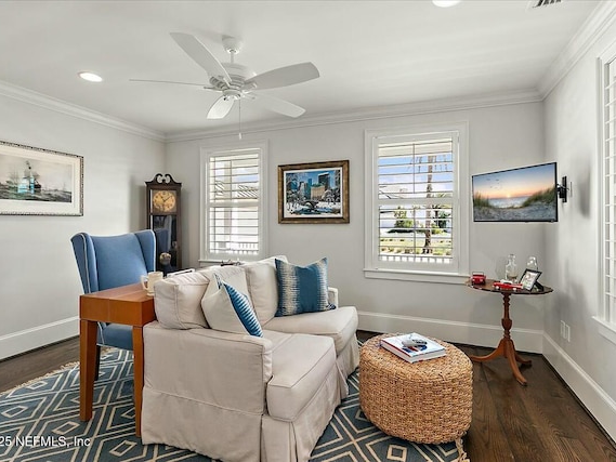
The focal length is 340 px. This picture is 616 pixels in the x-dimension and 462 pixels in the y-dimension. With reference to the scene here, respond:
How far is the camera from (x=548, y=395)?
2.45 metres

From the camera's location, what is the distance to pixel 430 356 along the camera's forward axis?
6.72 ft

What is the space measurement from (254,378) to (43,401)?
180 cm

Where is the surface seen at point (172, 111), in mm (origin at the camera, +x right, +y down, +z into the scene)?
(-1537, -1357, 3937)

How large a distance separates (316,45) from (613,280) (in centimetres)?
246

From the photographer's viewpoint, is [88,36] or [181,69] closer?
[88,36]

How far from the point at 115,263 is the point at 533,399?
3.34 metres

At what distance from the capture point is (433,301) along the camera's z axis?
357 centimetres

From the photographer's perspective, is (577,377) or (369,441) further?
(577,377)

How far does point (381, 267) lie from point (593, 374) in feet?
6.54

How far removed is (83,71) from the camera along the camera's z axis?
294 cm

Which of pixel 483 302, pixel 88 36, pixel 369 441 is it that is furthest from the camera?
pixel 483 302

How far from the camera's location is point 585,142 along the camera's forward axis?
2339 mm

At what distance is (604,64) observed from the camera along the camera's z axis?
2066 mm

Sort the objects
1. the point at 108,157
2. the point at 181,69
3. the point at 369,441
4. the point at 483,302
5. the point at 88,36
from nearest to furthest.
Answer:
1. the point at 369,441
2. the point at 88,36
3. the point at 181,69
4. the point at 483,302
5. the point at 108,157

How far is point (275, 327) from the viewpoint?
254 centimetres

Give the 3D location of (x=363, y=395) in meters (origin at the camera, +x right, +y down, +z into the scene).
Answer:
(0.35, 1.03, 2.13)

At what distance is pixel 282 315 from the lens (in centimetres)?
271

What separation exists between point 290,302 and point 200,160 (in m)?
2.87

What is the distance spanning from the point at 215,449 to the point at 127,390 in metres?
1.18

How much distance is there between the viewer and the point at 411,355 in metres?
2.02

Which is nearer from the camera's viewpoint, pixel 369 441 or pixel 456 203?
pixel 369 441

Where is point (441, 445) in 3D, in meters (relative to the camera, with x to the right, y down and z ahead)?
(0.76, 1.22, 1.92)
